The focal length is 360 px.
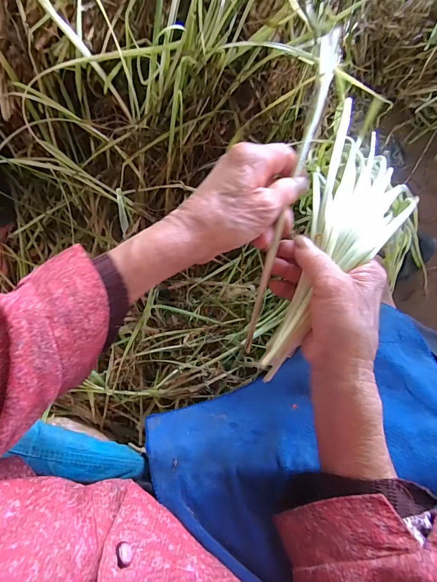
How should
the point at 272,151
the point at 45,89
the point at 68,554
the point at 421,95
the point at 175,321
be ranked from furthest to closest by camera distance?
1. the point at 421,95
2. the point at 175,321
3. the point at 45,89
4. the point at 272,151
5. the point at 68,554

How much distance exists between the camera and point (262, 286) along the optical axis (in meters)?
0.299

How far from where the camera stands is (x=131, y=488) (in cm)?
24.5

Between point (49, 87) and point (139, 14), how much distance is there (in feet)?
0.436

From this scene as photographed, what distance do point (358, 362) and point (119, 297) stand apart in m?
0.163

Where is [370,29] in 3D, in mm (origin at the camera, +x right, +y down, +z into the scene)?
(256, -440, 605)

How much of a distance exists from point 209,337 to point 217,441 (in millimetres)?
184

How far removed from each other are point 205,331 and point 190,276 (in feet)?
0.309

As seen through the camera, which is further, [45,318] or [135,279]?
[135,279]

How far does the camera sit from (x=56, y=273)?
0.220 metres

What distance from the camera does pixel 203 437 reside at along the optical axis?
0.388 meters

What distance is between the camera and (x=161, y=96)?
0.435 m

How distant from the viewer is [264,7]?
0.431 m

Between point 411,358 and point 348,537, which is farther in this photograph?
point 411,358

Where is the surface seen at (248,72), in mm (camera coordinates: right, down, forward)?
(36, -261, 431)

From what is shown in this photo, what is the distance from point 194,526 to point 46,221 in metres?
0.464

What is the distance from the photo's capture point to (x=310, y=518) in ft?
0.818

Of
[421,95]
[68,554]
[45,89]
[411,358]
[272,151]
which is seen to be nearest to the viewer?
[68,554]

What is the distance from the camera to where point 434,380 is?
353 millimetres

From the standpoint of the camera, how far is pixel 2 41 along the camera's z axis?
40.0cm

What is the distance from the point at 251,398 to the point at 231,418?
4.3 centimetres

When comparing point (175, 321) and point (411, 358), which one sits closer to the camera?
point (411, 358)

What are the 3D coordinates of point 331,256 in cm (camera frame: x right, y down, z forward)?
(8.6, -2.7, 27.4)
